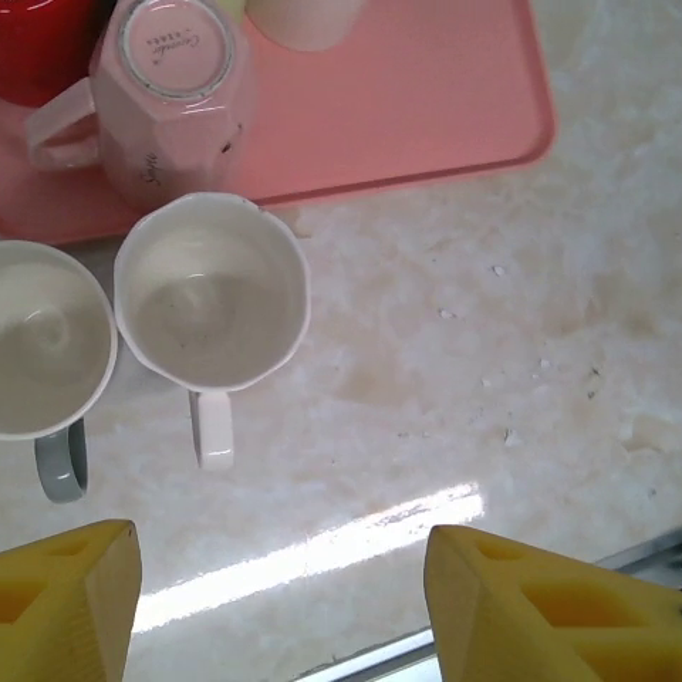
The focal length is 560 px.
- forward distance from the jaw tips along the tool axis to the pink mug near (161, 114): 18 centimeters
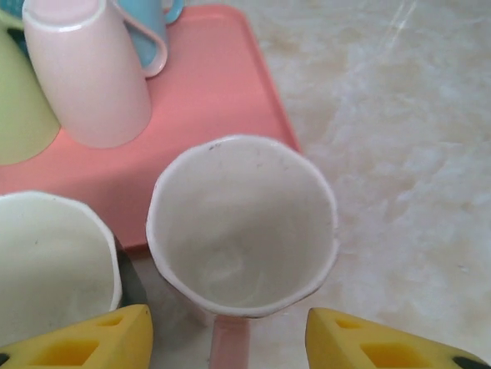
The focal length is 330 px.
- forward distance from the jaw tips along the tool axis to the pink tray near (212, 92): 26 centimeters
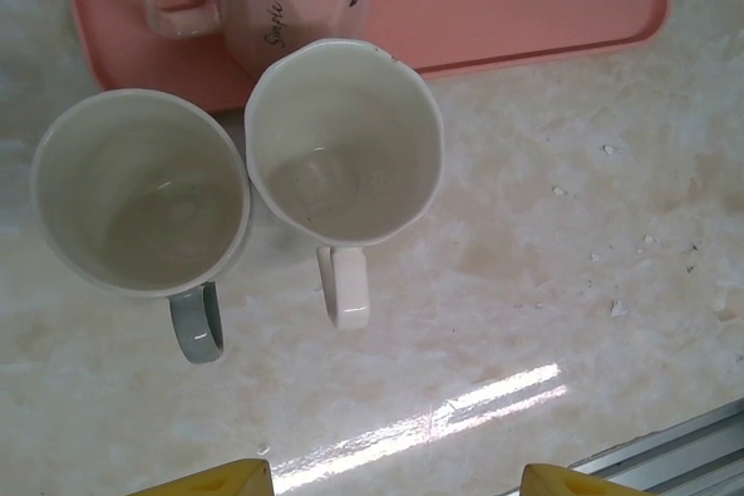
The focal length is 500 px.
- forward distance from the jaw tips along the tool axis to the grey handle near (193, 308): 12 centimeters
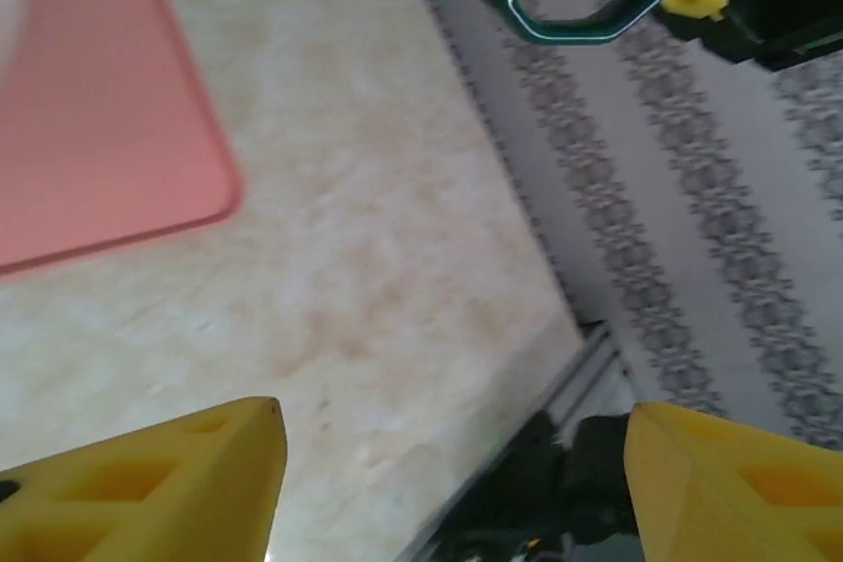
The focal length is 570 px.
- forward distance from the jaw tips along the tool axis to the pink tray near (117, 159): 28 centimeters
